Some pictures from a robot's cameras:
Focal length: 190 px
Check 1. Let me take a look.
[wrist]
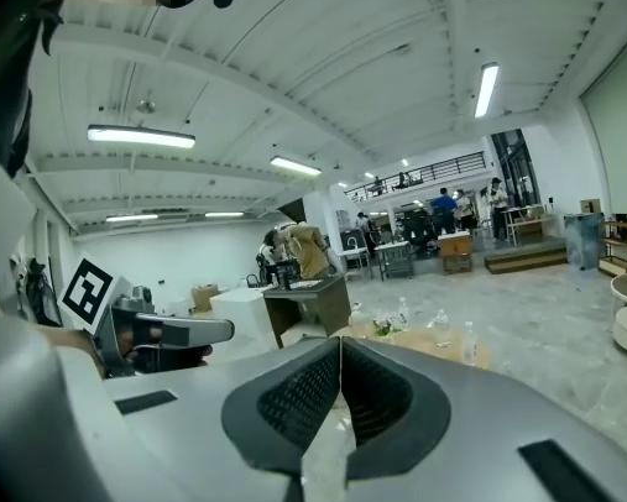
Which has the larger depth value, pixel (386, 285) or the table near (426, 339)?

pixel (386, 285)

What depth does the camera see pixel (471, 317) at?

1.50 m

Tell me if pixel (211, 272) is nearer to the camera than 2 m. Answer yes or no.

no

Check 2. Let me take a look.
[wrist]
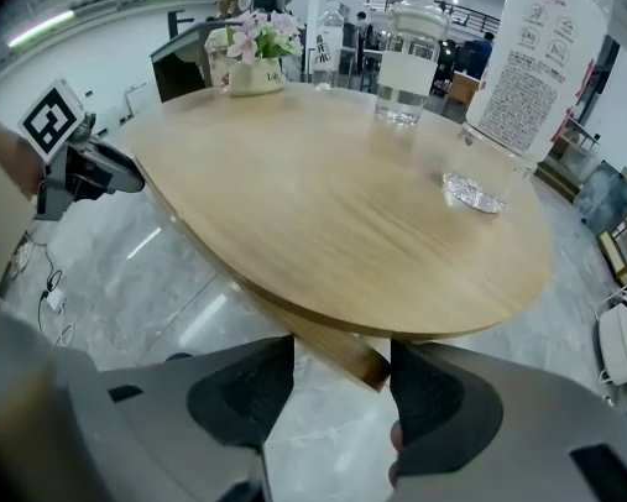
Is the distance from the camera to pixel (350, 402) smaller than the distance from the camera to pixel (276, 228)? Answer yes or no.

no

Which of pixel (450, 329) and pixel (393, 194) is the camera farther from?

pixel (393, 194)

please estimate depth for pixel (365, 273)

0.08 m

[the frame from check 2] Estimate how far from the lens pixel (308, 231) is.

0.09 m

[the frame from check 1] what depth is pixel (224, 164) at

3.05 m

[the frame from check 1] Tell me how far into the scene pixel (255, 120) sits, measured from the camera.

2.13 m

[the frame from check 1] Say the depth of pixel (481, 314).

1.46 m

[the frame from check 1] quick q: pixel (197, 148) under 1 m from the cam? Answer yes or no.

no

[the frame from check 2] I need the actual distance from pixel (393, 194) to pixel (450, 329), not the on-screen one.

0.08 m

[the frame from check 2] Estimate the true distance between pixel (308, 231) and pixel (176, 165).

0.14 m

